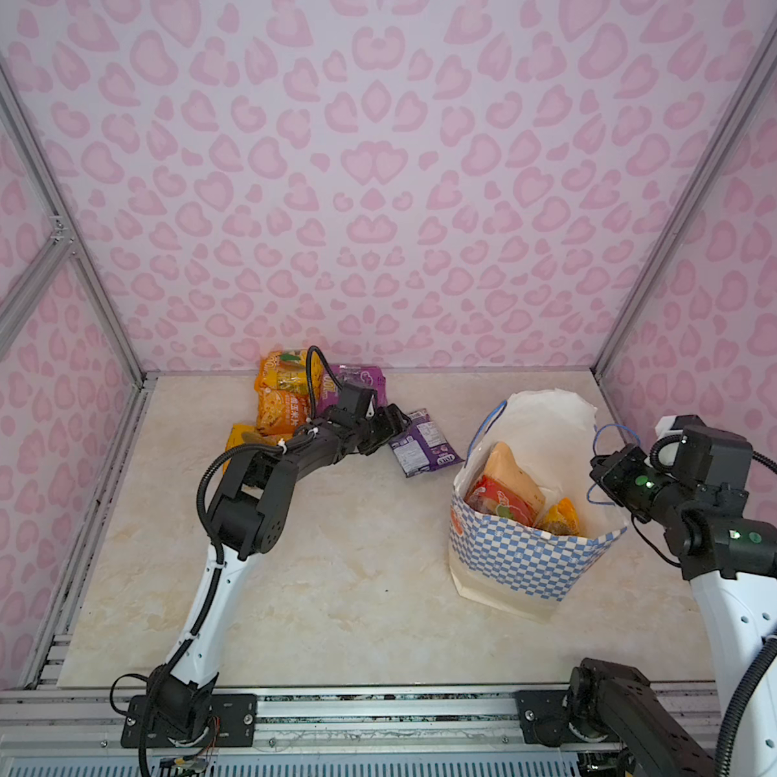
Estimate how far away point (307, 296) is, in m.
1.100
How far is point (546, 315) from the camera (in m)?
1.141
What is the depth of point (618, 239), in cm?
99.9
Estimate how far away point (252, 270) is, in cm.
104.9
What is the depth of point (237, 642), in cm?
83.3
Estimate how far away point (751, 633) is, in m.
0.425
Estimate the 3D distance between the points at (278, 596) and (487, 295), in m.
0.783
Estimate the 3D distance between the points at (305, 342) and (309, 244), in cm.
25.9
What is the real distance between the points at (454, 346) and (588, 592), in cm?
62.1
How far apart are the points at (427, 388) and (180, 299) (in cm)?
62.2
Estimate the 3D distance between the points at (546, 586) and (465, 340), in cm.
63.8
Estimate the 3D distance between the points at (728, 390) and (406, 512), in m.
0.629
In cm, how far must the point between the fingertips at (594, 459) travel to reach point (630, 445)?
10.9
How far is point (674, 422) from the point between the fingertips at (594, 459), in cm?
12.0
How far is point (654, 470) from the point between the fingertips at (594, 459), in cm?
12.4
